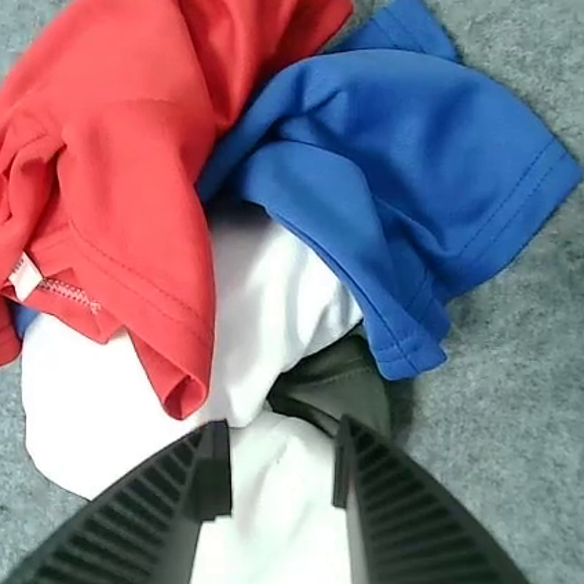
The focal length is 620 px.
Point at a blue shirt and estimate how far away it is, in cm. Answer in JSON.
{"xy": [405, 181], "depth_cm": 24.9}
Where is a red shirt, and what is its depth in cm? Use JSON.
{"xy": [76, 181], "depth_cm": 20.6}
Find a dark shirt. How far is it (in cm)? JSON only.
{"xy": [342, 384], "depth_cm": 24.6}
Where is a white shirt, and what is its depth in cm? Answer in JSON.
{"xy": [255, 537], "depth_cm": 24.3}
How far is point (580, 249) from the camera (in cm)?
24.4
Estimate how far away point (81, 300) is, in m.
0.248
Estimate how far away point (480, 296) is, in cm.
25.6
